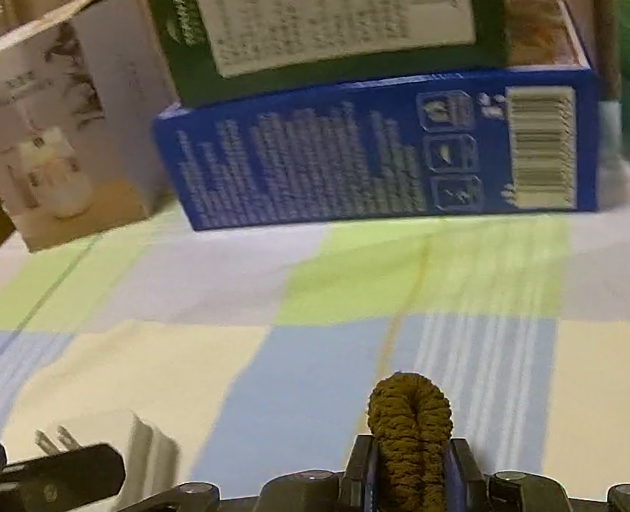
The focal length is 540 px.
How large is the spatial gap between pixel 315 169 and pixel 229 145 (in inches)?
2.28

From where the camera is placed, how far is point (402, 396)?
13.0 centimetres

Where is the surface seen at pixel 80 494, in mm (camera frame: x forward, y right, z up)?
(153, -78, -72)

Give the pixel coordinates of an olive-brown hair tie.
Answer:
[411, 452]

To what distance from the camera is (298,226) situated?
0.36 metres

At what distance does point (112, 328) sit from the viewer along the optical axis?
328 mm

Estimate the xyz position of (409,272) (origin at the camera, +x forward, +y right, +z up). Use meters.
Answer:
(0.292, 0.050, -0.009)

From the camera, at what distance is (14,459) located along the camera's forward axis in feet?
0.84

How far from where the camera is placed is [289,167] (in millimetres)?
342

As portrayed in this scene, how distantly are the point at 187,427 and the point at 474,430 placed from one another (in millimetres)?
130

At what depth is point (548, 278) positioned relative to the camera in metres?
0.26

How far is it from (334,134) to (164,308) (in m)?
0.14

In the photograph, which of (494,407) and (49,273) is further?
(49,273)

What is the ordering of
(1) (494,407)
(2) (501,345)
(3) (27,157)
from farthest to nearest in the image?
(3) (27,157) > (2) (501,345) > (1) (494,407)

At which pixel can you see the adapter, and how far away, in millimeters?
[146,445], 218 millimeters

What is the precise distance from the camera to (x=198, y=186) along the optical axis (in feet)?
1.22

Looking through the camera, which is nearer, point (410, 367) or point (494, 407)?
point (494, 407)

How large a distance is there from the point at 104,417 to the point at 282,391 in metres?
0.08

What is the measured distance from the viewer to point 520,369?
0.22m
